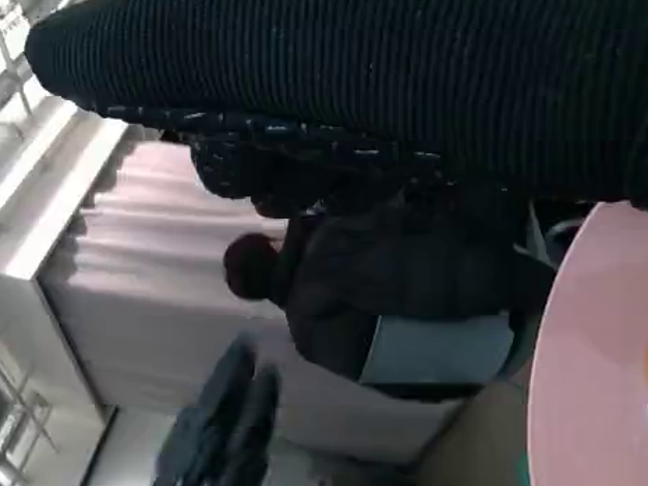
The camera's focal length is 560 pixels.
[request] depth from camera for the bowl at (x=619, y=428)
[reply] The z-distance from the camera to the bowl at (x=619, y=428) is 274 millimeters.
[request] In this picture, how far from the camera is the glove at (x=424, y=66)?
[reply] From the lens, the glove at (x=424, y=66) is about 69 millimeters away.
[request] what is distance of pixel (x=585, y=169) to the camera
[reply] Pixel (x=585, y=169) sits 68 millimeters from the camera.
